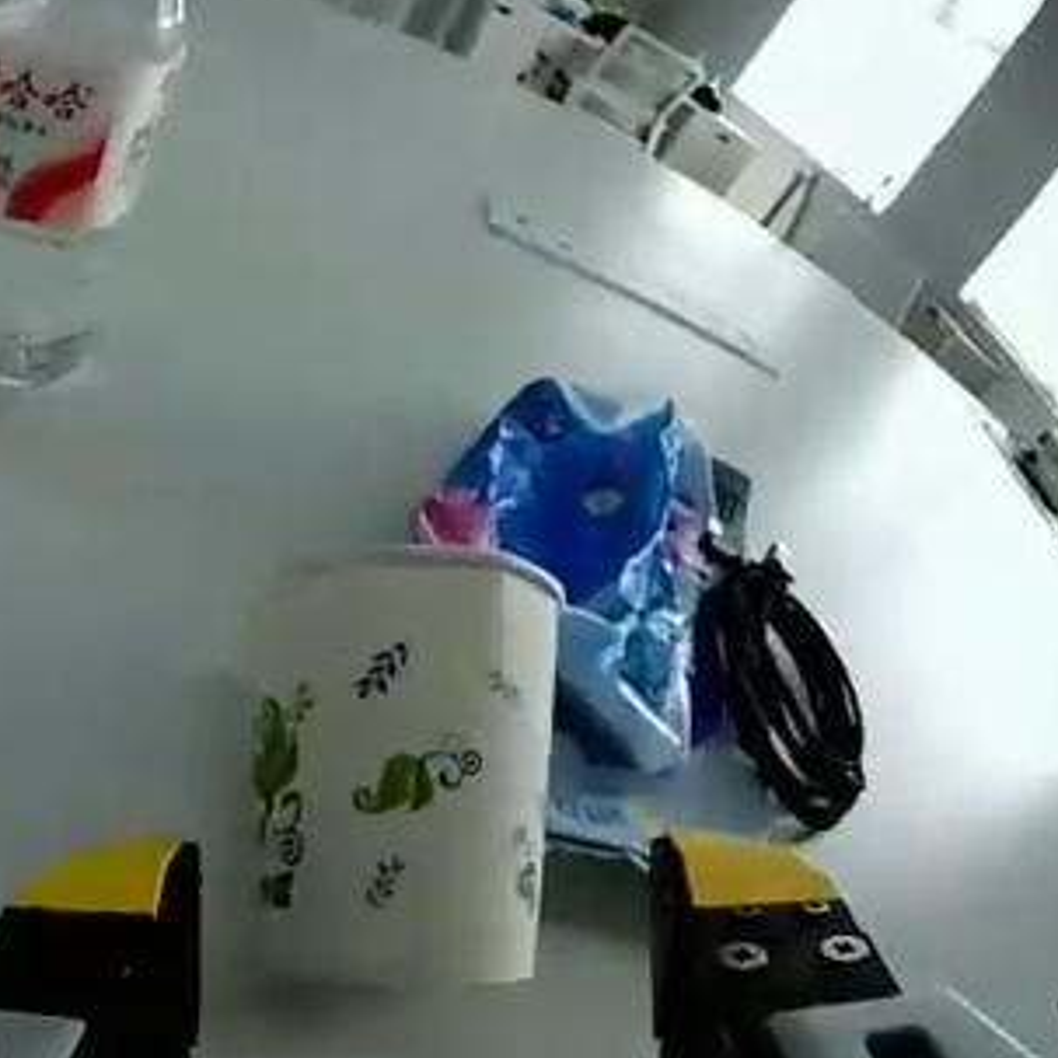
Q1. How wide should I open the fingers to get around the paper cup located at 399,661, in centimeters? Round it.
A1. 6 centimeters

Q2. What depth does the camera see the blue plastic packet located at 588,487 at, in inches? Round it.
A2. 10 inches

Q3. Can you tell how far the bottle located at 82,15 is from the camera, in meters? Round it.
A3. 0.12 meters

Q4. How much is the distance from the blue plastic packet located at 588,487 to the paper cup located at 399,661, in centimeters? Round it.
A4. 15 centimeters

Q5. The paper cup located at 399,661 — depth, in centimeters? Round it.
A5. 13 centimeters

